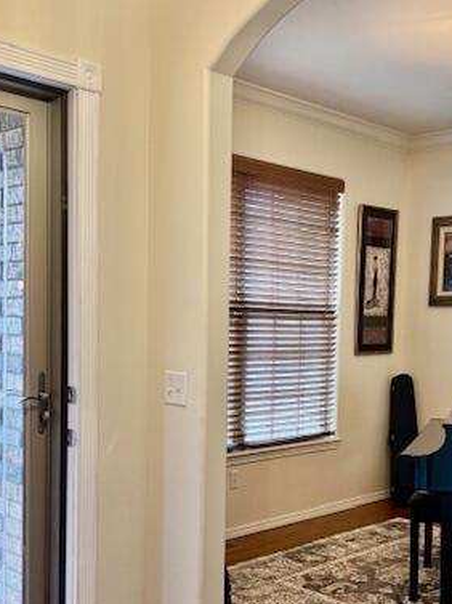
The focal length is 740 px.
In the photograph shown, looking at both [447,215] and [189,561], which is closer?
[189,561]

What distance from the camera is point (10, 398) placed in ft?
8.42

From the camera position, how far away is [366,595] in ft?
11.7

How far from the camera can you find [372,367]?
5517mm

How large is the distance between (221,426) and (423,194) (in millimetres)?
3669

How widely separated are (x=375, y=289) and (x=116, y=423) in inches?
130

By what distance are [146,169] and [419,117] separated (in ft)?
9.90

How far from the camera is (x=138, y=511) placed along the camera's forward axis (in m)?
2.71

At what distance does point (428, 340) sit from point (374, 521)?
4.85 ft

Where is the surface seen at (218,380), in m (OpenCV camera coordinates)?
(-0.02, 0.27, 2.56)

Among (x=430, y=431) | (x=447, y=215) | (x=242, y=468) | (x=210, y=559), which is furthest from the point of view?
(x=447, y=215)

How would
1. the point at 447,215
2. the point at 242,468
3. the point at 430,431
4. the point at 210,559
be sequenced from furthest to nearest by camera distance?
the point at 447,215 > the point at 242,468 > the point at 430,431 > the point at 210,559

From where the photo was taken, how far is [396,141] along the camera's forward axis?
5.65m

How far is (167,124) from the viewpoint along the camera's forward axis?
8.89 ft

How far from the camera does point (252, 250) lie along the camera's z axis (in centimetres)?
472

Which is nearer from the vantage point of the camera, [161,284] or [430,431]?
[161,284]

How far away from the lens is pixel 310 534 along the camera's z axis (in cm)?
466

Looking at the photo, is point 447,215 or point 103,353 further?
point 447,215

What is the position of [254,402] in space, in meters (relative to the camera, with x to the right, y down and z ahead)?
(0.18, 0.65, 4.74)

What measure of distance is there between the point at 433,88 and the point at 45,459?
3253mm

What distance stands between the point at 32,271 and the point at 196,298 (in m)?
0.56

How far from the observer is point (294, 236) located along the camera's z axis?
4980mm

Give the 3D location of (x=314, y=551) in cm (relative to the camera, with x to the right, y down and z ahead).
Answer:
(53, 149, 428)
